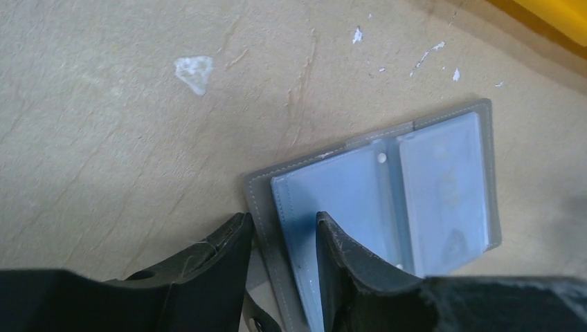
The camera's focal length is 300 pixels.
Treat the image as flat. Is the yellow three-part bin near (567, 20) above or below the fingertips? above
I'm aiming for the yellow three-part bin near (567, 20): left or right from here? right
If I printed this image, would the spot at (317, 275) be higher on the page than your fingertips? no
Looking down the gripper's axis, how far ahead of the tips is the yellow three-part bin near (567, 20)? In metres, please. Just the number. 0.087
